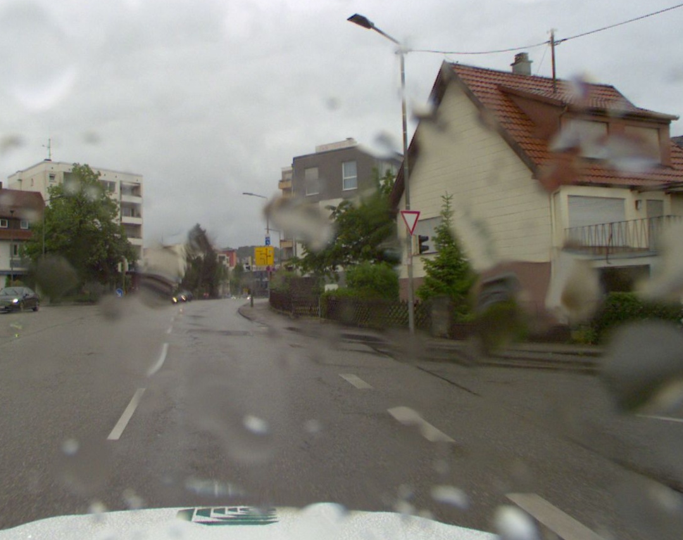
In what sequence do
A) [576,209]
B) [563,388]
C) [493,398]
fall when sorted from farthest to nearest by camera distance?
[576,209]
[563,388]
[493,398]

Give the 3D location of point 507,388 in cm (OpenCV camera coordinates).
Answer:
(217, 162, 917)

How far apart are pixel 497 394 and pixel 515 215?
12917 mm

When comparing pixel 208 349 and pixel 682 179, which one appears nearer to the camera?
pixel 208 349

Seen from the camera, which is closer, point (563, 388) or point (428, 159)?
point (563, 388)

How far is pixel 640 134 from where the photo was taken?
22618 millimetres

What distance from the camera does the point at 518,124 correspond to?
21.0 meters

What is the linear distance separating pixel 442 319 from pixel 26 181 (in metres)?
68.4

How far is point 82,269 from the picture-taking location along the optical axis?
56.5 m

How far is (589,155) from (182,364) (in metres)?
15.5

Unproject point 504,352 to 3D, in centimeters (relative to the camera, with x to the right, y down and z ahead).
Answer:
(323, 173, 1395)

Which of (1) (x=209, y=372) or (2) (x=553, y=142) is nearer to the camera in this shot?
(1) (x=209, y=372)

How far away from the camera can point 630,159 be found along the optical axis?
73.0 ft

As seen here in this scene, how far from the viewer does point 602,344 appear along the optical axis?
49.5ft

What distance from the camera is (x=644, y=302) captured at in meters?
15.5

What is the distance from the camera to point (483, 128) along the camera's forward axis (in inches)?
859

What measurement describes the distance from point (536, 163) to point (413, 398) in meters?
13.0

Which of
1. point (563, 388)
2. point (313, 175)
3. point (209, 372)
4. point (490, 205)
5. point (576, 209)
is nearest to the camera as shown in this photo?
point (563, 388)

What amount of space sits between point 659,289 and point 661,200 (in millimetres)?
6703

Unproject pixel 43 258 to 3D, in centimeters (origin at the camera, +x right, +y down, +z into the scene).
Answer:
(-2391, -87, 4536)

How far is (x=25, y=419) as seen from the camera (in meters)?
6.31

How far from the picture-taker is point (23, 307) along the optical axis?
102 ft

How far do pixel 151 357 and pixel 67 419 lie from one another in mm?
5884
